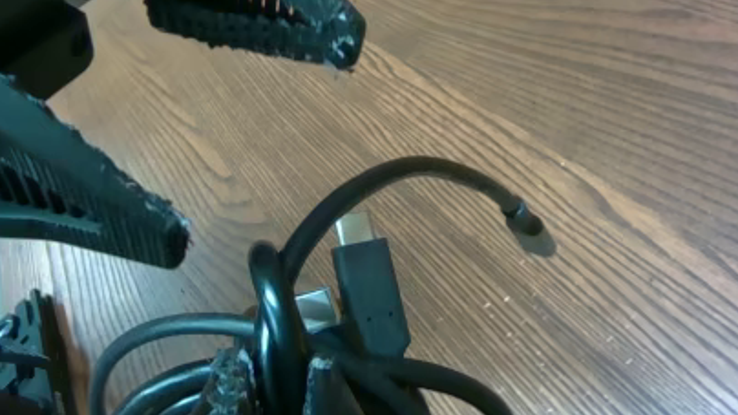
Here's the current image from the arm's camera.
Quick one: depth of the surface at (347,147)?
44.9cm
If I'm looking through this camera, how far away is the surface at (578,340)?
31.2cm
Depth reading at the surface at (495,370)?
32.2cm
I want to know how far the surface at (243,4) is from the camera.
15.3cm
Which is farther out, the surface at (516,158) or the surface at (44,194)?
The surface at (516,158)
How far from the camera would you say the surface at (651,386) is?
29.0cm
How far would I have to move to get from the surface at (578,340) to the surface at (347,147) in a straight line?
21.3cm
